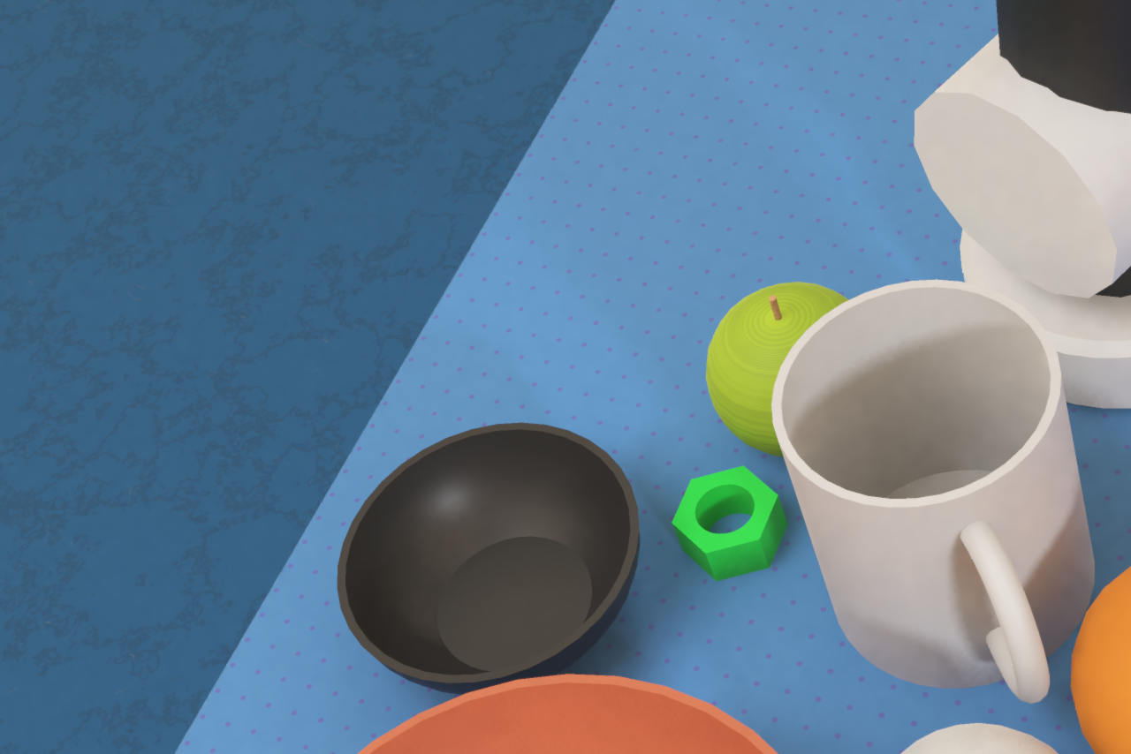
What is the depth value of the bowl at pixel <490, 557>? Measure in centimeters.
Answer: 83
Tell me if the nut at pixel <720, 503> is nearer to the camera than 60 centimetres.
Answer: nope
What's the distance to the mug at pixel <929, 430> from the camera position? Measure in centimeters.
Answer: 78
Not the pixel distance, the real one: how far is the mug at pixel <929, 430> from the nut at pixel <720, 503>? Measure in centimeters.
Answer: 8
